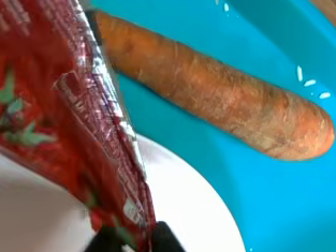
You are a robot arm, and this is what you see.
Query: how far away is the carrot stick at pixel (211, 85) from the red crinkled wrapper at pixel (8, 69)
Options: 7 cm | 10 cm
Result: 7 cm
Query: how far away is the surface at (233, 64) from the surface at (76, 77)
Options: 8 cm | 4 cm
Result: 8 cm
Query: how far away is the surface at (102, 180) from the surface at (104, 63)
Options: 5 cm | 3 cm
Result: 3 cm
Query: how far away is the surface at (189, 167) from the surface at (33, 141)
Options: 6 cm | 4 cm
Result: 6 cm
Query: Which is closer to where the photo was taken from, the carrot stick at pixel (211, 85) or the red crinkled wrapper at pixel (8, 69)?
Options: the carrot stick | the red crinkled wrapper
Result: the red crinkled wrapper
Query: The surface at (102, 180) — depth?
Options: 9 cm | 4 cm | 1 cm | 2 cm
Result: 9 cm
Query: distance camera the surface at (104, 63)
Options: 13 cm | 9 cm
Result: 9 cm
